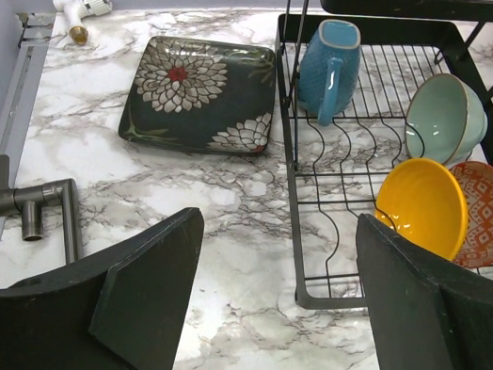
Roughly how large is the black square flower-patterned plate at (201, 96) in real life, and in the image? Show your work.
Real size: about 19.5 cm
Edges: (131, 88), (273, 104)
Apparent size = sqrt((273 - 131)^2 + (104 - 88)^2) = 143 px
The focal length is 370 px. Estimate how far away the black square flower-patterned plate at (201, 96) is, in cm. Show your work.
Distance from the camera = focal length * real size / apparent size = 370 * 19.5 / 143 = 50.5 cm
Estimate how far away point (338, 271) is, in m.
0.43
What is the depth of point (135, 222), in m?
0.43
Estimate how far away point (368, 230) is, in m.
0.13
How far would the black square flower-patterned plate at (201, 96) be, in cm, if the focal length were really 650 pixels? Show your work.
Distance from the camera = focal length * real size / apparent size = 650 * 19.5 / 143 = 88.6 cm
